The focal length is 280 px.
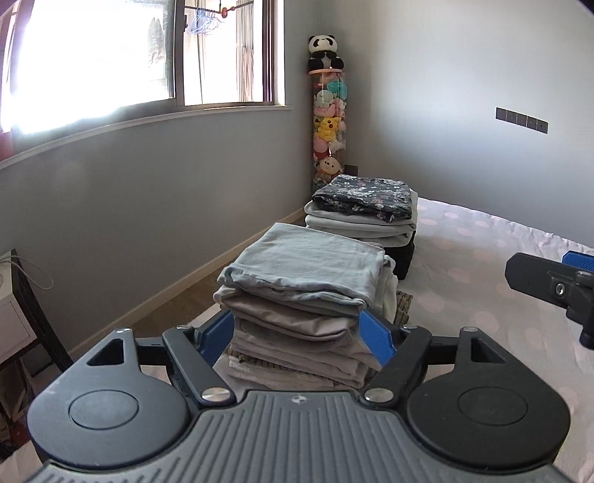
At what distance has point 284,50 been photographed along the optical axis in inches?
61.80

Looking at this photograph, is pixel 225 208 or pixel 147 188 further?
pixel 225 208

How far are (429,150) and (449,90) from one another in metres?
0.50

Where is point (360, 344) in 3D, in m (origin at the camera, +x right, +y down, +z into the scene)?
(0.082, 0.127, 0.346)

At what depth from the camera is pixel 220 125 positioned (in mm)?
1354

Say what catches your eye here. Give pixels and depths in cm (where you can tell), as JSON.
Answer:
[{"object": "bedside stand", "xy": [15, 320]}, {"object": "dark floral garment", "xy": [366, 198], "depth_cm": 62.6}, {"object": "pink polka-dot sheet", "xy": [494, 320], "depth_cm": 52.6}]

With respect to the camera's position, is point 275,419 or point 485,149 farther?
point 485,149

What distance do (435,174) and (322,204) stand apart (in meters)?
1.61

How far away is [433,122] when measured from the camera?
170.7 centimetres

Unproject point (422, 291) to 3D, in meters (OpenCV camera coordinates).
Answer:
(0.309, 0.106, 0.641)

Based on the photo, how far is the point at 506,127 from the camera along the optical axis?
140.8 centimetres

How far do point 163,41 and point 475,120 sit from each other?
2.02 metres

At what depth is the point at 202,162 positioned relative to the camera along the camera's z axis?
1.33 m

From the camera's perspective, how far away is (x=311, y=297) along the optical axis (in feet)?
1.17

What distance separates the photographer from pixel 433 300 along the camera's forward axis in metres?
0.61

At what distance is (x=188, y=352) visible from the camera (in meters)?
0.08

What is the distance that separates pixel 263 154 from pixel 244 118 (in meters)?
0.29

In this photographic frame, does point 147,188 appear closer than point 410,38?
Yes
